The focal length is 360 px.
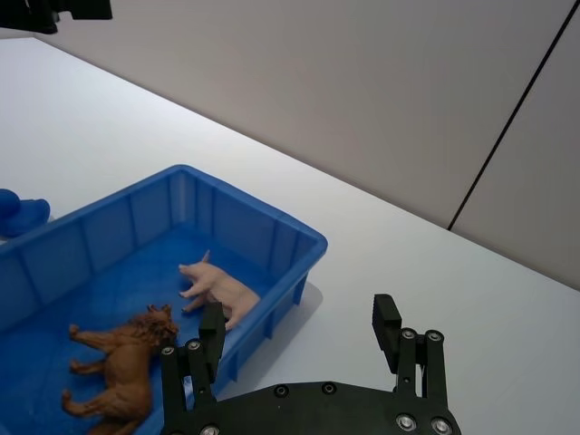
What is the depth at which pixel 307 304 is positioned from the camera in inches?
13.35

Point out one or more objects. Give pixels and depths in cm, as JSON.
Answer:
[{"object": "box", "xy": [265, 216], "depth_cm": 33.1}, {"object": "brown animal toy", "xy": [127, 368], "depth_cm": 23.3}, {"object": "pink doll", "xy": [222, 287], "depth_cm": 30.6}, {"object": "blue doll", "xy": [18, 212], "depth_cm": 33.7}]

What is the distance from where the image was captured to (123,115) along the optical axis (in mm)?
579

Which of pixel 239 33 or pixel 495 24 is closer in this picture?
pixel 495 24

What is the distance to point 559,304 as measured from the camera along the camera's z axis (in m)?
0.394

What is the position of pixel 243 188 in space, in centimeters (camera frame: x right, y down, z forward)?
(-6.1, -4.0, 48.1)

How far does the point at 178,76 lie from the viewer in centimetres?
63.2

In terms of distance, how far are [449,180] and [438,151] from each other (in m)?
0.041

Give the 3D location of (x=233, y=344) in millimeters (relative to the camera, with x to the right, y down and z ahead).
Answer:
(-34, 78, 220)

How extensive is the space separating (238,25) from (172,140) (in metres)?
0.196

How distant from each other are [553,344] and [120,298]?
1.344 feet

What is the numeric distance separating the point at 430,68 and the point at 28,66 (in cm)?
69.5

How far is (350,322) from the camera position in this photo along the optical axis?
0.330m

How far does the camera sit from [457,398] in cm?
28.7

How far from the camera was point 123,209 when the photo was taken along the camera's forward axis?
31.4cm

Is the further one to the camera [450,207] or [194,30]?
[194,30]

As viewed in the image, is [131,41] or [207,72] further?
[131,41]

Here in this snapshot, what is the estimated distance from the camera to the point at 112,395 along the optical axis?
0.724ft
